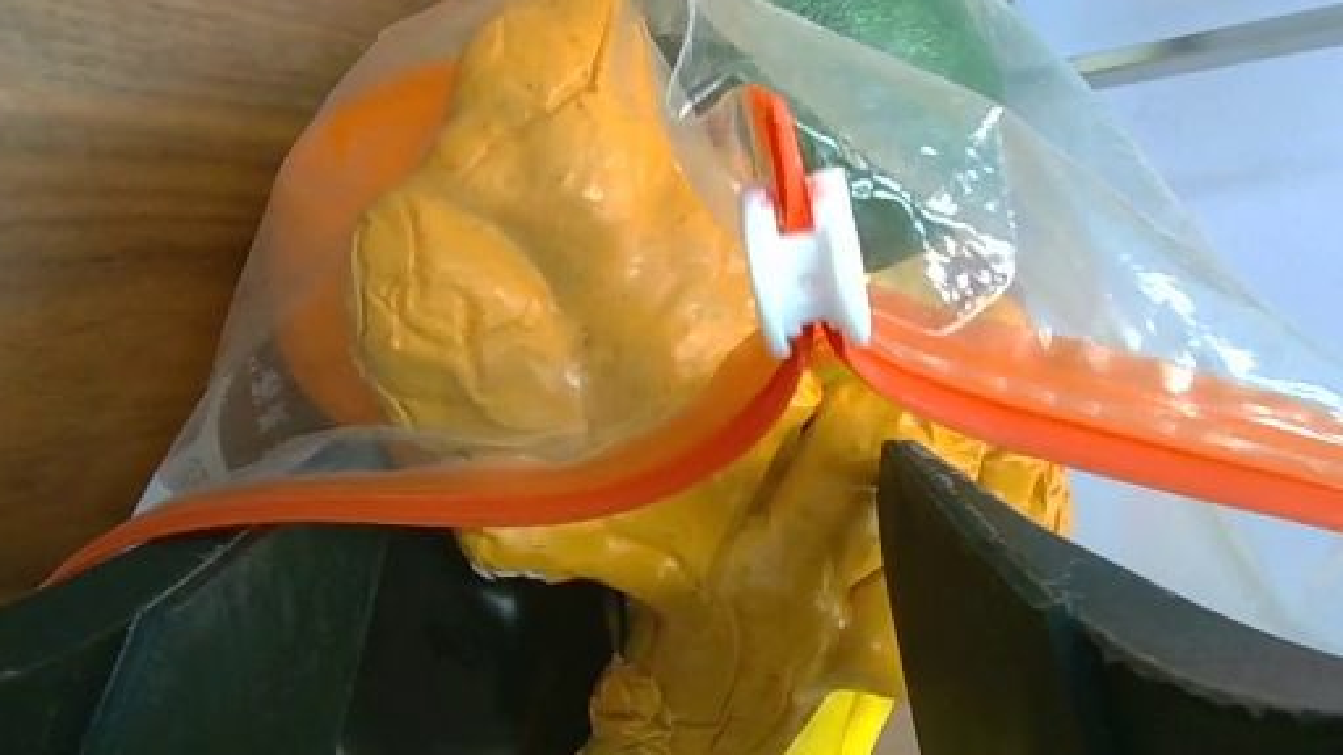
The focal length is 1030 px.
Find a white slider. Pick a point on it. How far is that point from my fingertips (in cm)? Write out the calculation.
Where the fingertips would meet: pixel (631, 471), depth ≈ 14.8 cm
White slider: pixel (809, 273), depth ≈ 10.8 cm
Ahead = object depth - fingertip depth = 10.8 - 14.8 = -4.0 cm
Right of the fingertips ≈ 2.1 cm
Down from the fingertips ≈ -2.7 cm
Distance = √(ahead² + right² + down²) = √((-4.0)² + 2.1² + (-2.7)²) = 5.3 cm
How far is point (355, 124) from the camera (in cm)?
15.5
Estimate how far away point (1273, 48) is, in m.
0.429
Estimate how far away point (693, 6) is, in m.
0.165
